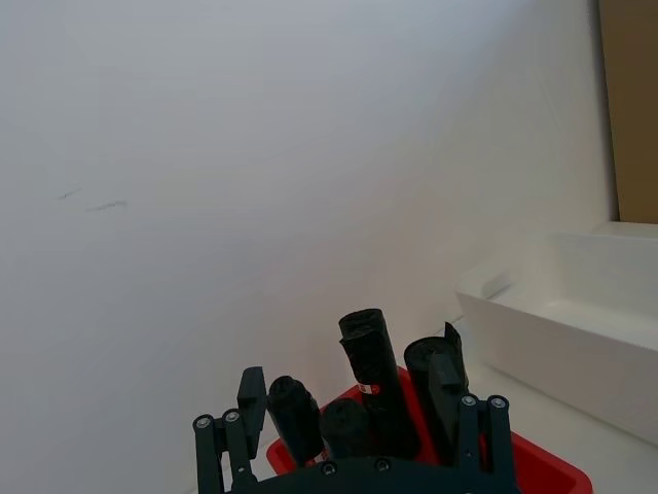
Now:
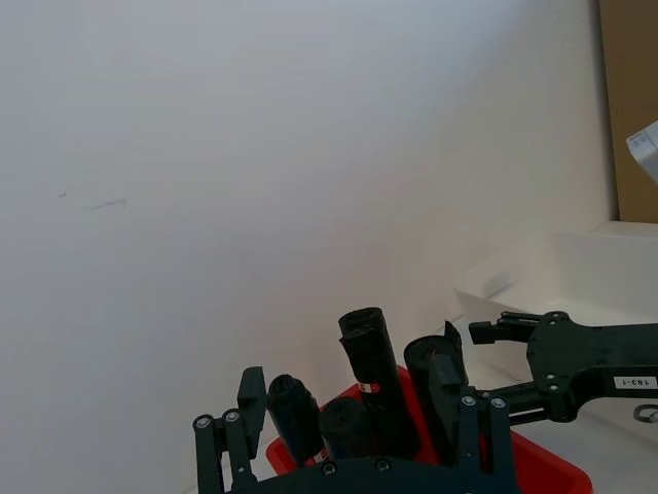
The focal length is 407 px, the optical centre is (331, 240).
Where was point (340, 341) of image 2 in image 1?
[341, 342]
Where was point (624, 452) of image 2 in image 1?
[624, 453]
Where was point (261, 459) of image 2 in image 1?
[261, 459]
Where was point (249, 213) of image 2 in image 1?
[249, 214]
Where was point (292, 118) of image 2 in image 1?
[292, 120]
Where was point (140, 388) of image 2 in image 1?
[140, 389]
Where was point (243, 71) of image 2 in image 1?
[243, 72]
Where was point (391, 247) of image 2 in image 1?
[391, 248]
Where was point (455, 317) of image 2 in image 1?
[456, 318]
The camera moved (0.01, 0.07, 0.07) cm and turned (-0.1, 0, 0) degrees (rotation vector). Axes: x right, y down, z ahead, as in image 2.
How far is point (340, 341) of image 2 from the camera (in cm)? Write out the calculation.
Same point in image 1: (341, 342)
Lens distortion: small
Corrected for the turn = (341, 342) rotated by (0.1, 0, 0) degrees = (341, 341)
Shift in x = 341 − 340 = 1 px, too small to triangulate
Depth by eye ≈ 40.8 cm
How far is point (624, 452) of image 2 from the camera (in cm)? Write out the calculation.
Same point in image 1: (624, 453)
Lens distortion: small
Corrected for the turn = (624, 453) rotated by (0.1, 0, 0) degrees = (624, 452)
Shift in x = 624 − 624 = 0 px, too small to triangulate
Depth by eye ≈ 36.6 cm
